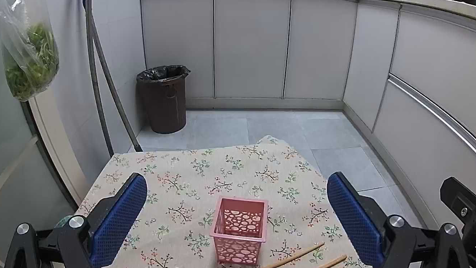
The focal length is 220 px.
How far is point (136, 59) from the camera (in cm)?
106.1
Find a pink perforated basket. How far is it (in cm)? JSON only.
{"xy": [240, 229], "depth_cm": 35.4}
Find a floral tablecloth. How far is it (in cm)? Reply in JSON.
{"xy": [181, 184], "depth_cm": 46.6}
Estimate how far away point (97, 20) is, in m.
0.66
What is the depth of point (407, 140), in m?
0.71
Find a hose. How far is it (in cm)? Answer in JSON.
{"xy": [97, 95], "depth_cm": 59.9}
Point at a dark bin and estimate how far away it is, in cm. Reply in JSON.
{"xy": [163, 100], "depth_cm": 102.5}
